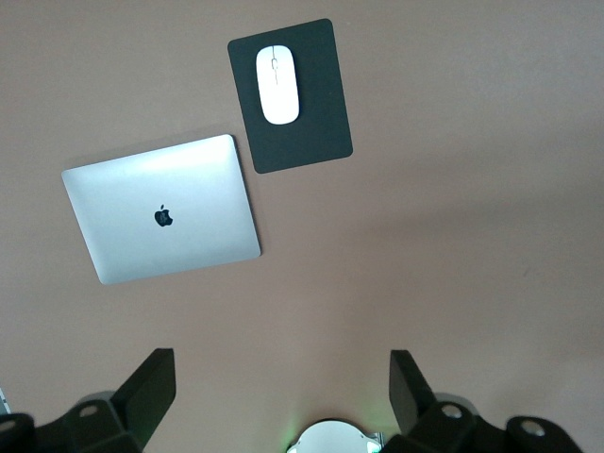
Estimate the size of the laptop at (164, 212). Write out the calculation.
Actual span ≈ 30.6 cm
Endpoints: (82, 231), (247, 194)
Apparent span = √((247 − 82)² + (231 − 194)²) = 169 px
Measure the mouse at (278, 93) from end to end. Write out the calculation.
Actual span ≈ 11.5 cm
Endpoints: (272, 45), (282, 124)
Apparent span = √((282 − 272)² + (124 − 45)²) = 80 px
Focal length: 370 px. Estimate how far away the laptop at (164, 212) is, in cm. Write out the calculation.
Distance = focal length × actual span / apparent span = 370 × 30.6 / 169 = 67.0 cm
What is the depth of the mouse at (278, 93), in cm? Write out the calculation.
Distance = focal length × actual span / apparent span = 370 × 11.5 / 80 = 53.2 cm
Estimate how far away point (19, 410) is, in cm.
75.4
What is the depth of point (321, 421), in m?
0.730
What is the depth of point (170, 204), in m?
0.622
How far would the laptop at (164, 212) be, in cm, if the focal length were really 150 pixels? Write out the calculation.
Distance = focal length × actual span / apparent span = 150 × 30.6 / 169 = 27.2 cm
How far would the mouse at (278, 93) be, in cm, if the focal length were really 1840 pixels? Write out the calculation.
Distance = focal length × actual span / apparent span = 1840 × 11.5 / 80 = 264.5 cm
